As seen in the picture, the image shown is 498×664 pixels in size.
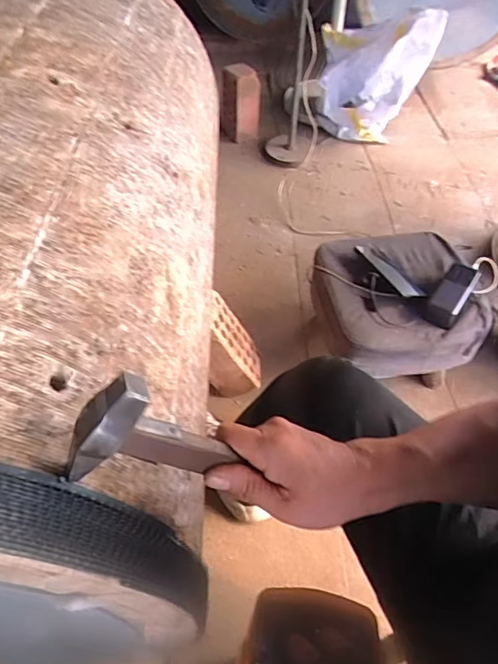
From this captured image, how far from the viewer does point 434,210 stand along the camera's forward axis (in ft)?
4.78

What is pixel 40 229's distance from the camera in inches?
16.26

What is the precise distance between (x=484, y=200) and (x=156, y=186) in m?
1.21

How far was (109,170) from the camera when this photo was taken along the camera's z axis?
1.689 ft

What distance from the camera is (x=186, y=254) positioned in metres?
0.60

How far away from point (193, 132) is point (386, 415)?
50.6cm

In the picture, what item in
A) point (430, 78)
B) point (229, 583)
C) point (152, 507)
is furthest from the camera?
point (430, 78)

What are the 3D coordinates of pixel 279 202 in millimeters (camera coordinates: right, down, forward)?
(87, -377, 1440)

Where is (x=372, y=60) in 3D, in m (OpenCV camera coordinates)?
(0.379, -0.834, 1.526)

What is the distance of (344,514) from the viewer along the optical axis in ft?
1.25

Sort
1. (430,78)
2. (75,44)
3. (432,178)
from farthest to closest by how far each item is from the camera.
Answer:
1. (430,78)
2. (432,178)
3. (75,44)

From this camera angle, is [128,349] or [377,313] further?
[377,313]

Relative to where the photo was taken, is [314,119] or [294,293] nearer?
[294,293]

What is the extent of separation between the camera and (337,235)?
138.9cm

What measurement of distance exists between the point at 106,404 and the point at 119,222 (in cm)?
25.4

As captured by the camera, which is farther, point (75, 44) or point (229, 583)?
point (229, 583)

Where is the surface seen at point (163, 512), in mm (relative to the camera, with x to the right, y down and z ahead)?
(-70, 147, 404)

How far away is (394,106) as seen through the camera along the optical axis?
61.15 inches

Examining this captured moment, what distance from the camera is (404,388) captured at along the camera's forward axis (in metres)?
1.08

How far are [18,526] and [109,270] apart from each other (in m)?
0.23

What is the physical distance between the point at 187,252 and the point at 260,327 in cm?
61.2

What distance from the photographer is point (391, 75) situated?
1.60 m

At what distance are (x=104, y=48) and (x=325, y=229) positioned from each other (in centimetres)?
86.7
